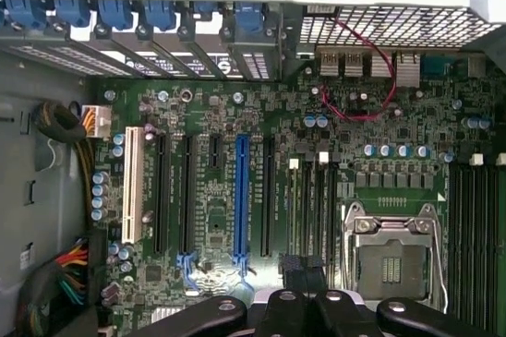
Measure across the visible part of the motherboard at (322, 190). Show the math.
Actual size ≈ 30.6 cm
Edge pixels: (95, 208), (489, 178)
Apparent size = √((489 - 95)² + (208 - 178)²) = 395 px
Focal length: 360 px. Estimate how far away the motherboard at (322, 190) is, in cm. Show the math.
Depth = focal length · actual size / apparent size = 360 · 30.6 / 395 = 27.9 cm
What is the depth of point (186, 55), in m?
0.211
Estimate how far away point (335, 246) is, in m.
0.282
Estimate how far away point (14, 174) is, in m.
0.212
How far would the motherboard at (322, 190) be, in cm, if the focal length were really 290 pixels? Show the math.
Depth = focal length · actual size / apparent size = 290 · 30.6 / 395 = 22.5 cm
